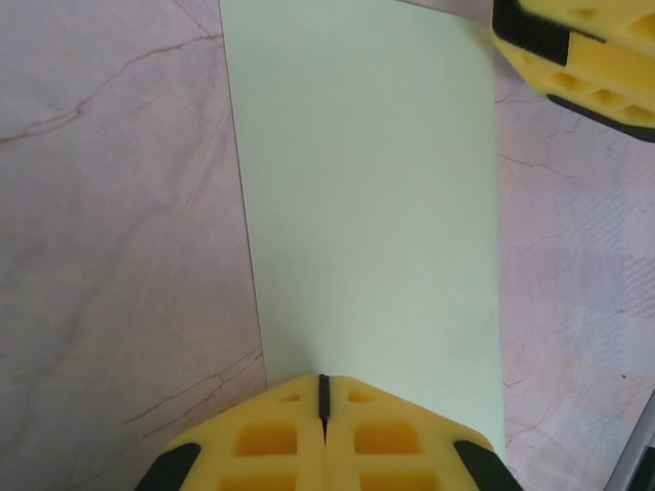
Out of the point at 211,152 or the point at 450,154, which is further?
the point at 450,154

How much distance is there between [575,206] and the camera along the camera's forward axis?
0.641 ft

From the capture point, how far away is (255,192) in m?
0.08

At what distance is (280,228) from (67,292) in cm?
4.1

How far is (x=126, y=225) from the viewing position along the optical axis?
0.07 m

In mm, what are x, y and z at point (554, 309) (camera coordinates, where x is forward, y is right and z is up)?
(187, 109, -29)

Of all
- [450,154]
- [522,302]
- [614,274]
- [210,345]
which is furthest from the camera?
[614,274]

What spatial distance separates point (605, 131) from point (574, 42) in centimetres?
14.3

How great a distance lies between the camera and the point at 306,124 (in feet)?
0.29

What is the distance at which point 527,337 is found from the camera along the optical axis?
0.561 ft

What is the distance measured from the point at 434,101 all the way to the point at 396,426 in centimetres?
9.0

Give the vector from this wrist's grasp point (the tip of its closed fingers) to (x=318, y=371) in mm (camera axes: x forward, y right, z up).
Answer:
(3, -1, 5)

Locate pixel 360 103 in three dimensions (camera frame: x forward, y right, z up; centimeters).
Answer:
(9.8, 1.0, 3.5)

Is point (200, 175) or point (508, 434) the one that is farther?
point (508, 434)

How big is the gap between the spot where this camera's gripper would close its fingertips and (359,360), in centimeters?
1.6

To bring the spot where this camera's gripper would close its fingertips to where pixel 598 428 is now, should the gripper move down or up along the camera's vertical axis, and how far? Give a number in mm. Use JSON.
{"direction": "down", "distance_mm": 79}

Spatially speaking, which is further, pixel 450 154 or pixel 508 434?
pixel 508 434

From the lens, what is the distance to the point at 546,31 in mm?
103

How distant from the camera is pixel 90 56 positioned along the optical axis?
6.1cm

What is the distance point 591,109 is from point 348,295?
0.10 meters

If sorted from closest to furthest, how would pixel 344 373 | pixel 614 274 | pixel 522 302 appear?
pixel 344 373, pixel 522 302, pixel 614 274

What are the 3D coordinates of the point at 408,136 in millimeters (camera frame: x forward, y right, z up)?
(110, 24, 30)

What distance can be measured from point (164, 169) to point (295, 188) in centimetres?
2.8

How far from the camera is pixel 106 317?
0.07 m

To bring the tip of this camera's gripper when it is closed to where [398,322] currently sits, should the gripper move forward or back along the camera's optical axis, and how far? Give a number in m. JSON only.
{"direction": "forward", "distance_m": 0.021}

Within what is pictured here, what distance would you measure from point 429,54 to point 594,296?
18.4cm

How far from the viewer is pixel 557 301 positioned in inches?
7.46
